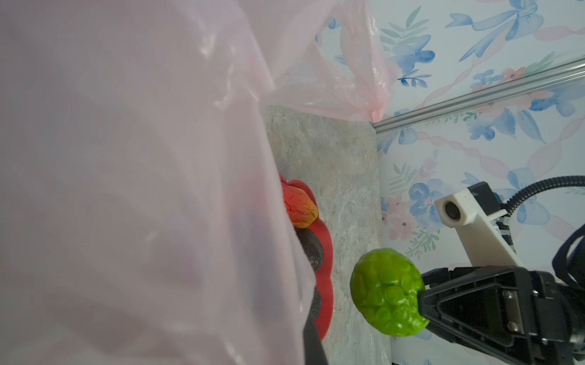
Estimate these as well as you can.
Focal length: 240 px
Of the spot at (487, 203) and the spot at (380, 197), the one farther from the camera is the spot at (380, 197).
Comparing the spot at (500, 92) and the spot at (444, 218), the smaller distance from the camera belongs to the spot at (444, 218).
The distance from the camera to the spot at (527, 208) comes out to 60 cm.
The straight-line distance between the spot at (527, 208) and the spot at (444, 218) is 56 cm.
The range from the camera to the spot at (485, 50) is 56 cm.
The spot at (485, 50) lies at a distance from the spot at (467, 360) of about 74 cm.
